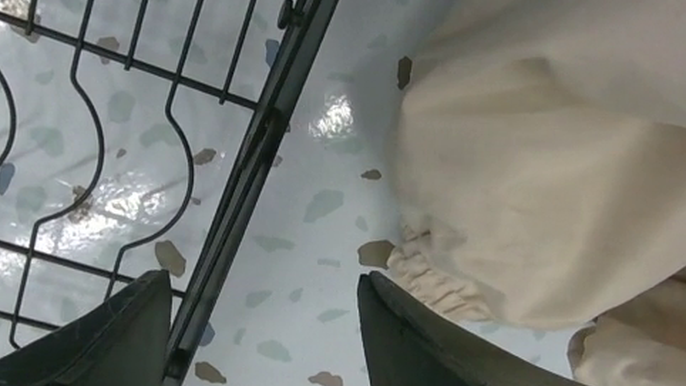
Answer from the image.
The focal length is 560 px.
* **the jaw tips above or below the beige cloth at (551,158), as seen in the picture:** below
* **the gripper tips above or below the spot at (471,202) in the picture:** below
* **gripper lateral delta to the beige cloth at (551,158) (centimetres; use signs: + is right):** 9.1
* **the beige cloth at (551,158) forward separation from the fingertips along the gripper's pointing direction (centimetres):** 4.4
